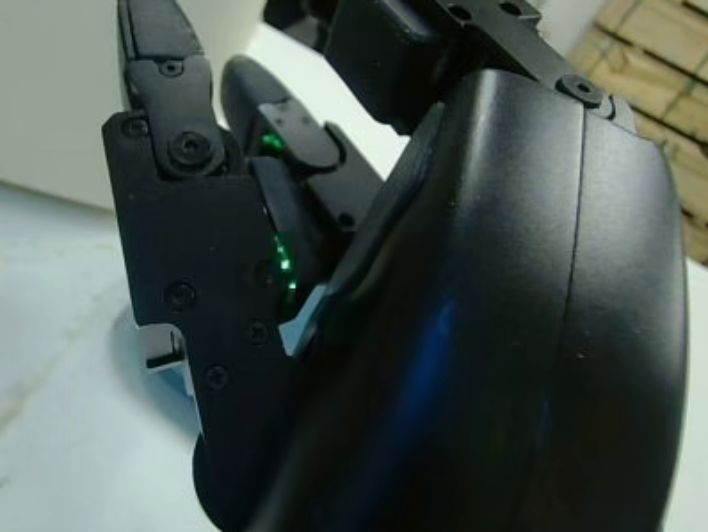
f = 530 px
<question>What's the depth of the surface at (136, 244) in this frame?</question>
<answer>I'd estimate 7.2 cm.</answer>
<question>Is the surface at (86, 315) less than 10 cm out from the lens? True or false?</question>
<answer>False.</answer>
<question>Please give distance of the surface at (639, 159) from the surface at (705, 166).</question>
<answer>I get 302.5 cm.</answer>
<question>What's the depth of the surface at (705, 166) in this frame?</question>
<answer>It's about 259.8 cm away.</answer>
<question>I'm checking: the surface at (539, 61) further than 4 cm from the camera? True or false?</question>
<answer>True.</answer>
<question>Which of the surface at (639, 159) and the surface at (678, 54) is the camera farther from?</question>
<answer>The surface at (678, 54) is further.</answer>
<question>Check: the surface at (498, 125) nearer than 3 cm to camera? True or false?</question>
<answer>False.</answer>
